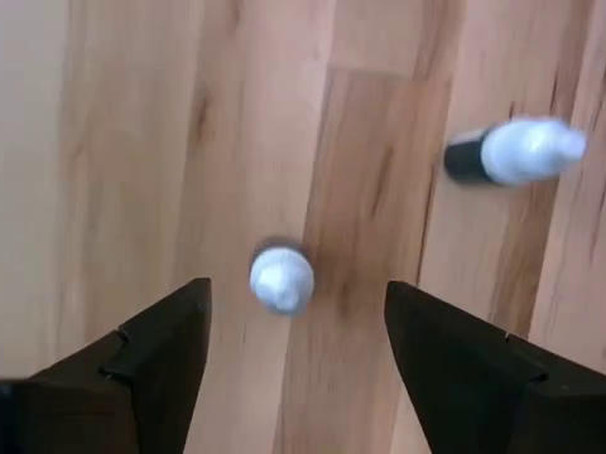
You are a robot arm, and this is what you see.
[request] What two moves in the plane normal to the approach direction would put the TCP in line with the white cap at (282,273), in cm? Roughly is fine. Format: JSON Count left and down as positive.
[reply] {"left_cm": 1, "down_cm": -1}
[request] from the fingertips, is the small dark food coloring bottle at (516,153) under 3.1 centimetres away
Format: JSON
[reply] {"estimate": false}
